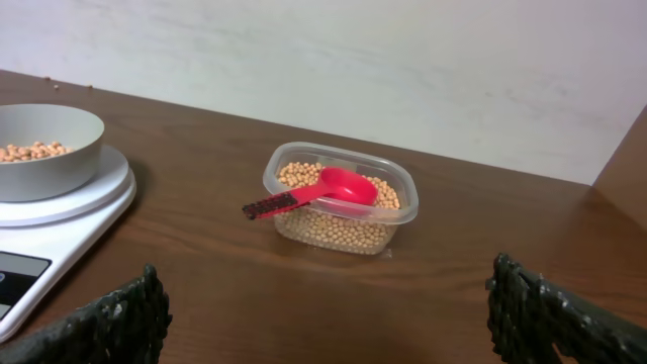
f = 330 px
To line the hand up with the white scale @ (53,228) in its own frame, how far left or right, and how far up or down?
227 mm left, 80 mm down

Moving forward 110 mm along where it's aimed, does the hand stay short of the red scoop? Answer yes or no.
yes

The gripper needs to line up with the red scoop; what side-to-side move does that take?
22 mm right

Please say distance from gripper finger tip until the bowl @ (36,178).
281 mm

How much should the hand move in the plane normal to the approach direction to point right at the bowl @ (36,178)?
226 mm left, 35 mm down

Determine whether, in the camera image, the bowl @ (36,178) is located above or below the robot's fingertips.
above

